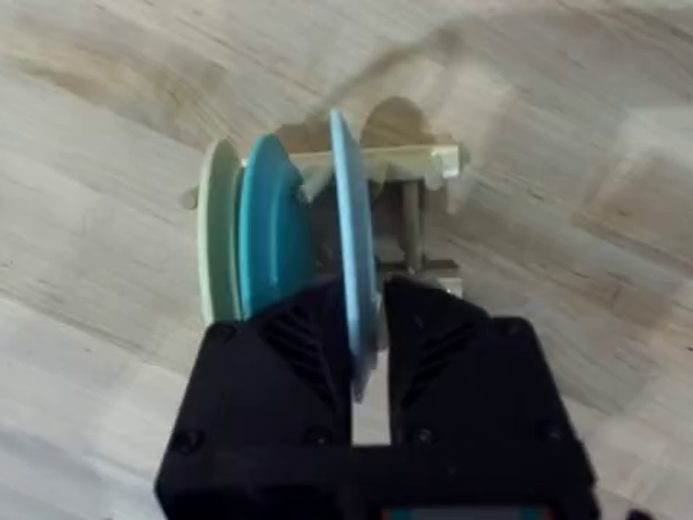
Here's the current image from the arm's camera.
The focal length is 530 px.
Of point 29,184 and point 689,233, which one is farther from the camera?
That would be point 29,184.

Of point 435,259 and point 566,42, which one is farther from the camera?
That would be point 435,259.

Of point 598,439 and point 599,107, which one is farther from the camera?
That would be point 598,439.

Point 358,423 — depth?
30.7 centimetres.

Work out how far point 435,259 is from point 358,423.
It's about 10.6 centimetres.

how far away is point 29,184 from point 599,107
~30.9 centimetres

